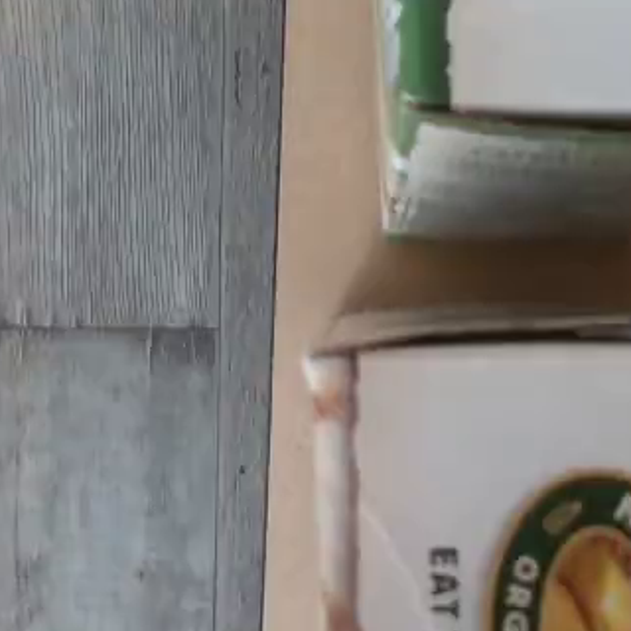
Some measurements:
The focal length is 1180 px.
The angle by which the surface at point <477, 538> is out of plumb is 86°.
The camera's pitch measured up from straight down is 5°.
